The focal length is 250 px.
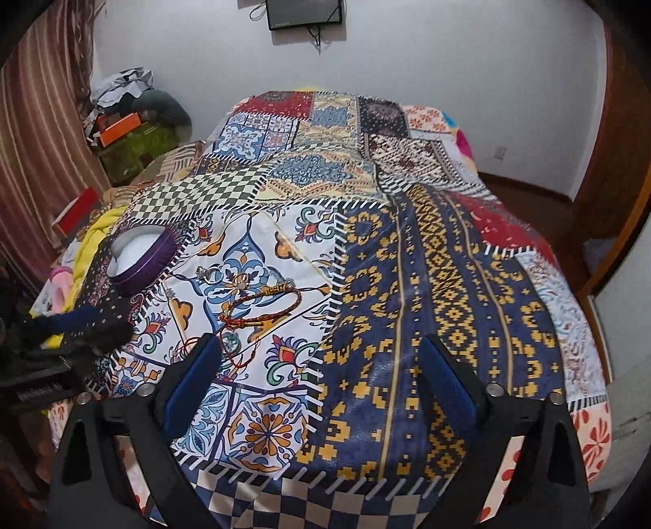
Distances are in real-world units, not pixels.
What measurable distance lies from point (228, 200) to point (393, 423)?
11.90 inches

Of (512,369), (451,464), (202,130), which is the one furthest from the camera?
(202,130)

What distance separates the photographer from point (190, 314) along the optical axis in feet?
0.72

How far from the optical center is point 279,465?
0.12 m

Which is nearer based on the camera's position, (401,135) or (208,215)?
(208,215)

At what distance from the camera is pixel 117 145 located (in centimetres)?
104.8

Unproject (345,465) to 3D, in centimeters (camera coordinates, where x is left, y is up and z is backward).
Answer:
(-1.4, -10.0, -9.8)

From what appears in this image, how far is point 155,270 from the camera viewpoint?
258 millimetres

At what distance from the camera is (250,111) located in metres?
0.62

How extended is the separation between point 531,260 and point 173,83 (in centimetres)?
198.4

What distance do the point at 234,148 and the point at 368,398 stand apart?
61.7cm

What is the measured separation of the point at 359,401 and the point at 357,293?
11.7cm

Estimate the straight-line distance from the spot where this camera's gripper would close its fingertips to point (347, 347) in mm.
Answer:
35

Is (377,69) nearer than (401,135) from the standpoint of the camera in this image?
No

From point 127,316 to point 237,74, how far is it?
1.58 m

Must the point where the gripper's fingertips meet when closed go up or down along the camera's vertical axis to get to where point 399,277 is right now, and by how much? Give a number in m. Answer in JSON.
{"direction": "up", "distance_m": 0.029}

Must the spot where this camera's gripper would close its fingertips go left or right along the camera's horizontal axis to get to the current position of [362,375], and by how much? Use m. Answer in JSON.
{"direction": "right", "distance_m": 0.024}

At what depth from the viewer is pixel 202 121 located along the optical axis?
1.41m

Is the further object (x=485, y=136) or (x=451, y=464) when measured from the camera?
(x=485, y=136)

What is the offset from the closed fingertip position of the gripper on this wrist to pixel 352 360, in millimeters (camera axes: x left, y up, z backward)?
(-20, -19, -15)

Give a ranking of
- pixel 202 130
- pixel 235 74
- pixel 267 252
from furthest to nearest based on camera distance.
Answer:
pixel 202 130 → pixel 235 74 → pixel 267 252

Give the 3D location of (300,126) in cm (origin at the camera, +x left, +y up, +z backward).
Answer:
(4.7, 39.9, -62.5)

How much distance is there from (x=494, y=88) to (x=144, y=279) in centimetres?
179.1

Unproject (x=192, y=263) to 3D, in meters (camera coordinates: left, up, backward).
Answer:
(0.143, 0.006, -0.264)

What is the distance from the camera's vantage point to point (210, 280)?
25.0 cm

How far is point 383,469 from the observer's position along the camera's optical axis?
0.09 metres

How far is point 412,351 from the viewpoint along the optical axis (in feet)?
0.41
